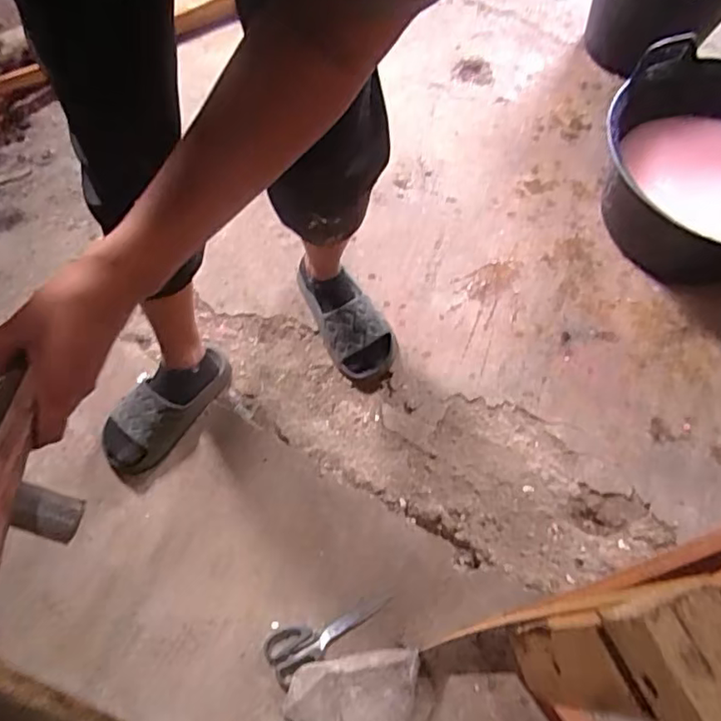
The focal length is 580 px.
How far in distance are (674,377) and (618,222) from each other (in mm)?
323

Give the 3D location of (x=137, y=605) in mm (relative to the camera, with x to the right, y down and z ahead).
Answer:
(-330, 364, 798)

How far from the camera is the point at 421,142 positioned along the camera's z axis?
1.25 m

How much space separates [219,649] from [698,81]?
4.100 feet

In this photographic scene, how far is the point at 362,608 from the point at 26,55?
1.33 m

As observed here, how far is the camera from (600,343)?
1.06 m

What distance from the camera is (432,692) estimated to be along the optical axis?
0.74 metres

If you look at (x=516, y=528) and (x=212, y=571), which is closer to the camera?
(x=212, y=571)

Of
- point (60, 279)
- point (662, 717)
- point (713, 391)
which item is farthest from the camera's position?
point (713, 391)

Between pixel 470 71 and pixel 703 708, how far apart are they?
1404 mm

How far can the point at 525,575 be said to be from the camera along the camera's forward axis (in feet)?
2.91

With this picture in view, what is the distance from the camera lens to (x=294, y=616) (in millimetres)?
805

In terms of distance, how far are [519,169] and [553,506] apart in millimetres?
692

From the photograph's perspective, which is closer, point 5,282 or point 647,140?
point 5,282

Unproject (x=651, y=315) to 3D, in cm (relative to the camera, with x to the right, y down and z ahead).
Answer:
(50.4, -7.0, 110.2)

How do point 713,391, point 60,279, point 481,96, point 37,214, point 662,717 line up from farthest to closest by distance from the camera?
point 481,96 → point 37,214 → point 713,391 → point 60,279 → point 662,717

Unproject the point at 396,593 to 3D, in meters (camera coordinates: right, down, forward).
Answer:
(0.049, 0.340, 0.822)

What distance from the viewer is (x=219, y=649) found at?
781mm

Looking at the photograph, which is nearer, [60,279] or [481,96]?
[60,279]

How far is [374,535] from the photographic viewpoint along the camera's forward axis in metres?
0.87

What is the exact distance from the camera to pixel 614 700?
229 millimetres

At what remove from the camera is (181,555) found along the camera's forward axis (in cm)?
83.6

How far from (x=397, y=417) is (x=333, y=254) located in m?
0.29
